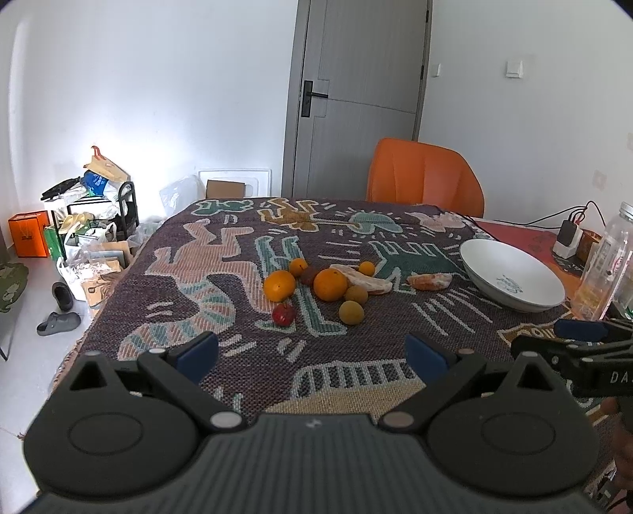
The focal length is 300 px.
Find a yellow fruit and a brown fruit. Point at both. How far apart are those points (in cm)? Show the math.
Yellow fruit: pixel (280, 284), depth ≈ 33.4 cm
Brown fruit: pixel (357, 293), depth ≈ 34.6 cm
Offset in the image plane ≈ 9.0 cm
Depth offset = 34.6 - 33.4 = 1.2 cm
Total distance = sqrt(offset in the image plane^2 + depth offset^2) = sqrt(9.0^2 + 1.2^2) = 9.1 cm
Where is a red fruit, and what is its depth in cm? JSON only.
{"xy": [284, 313], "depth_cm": 30.6}
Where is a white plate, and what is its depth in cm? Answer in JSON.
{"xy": [506, 273], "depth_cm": 45.2}
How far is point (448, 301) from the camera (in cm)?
37.1
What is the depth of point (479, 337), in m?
0.313
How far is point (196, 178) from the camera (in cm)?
161.4
